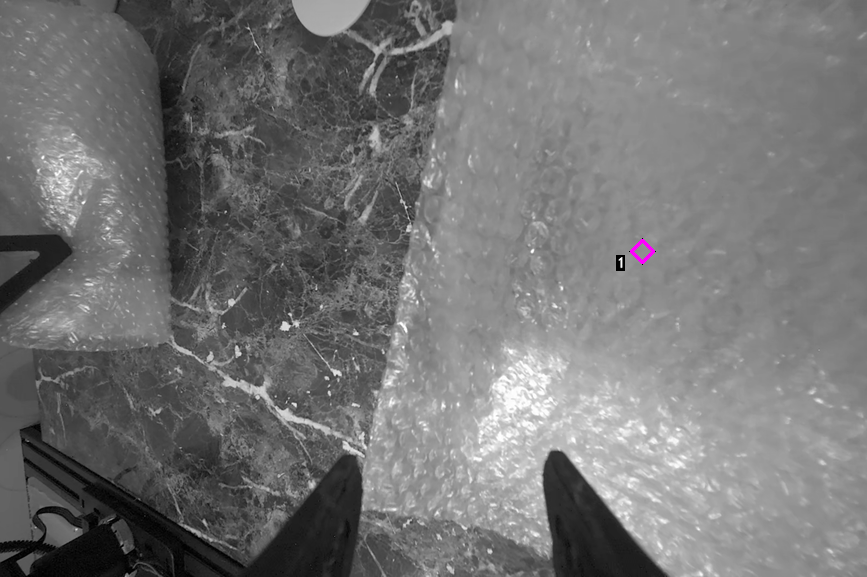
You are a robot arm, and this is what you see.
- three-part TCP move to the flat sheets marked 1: right: 3.4 inches; up: 1.4 inches; forward: 3.1 inches
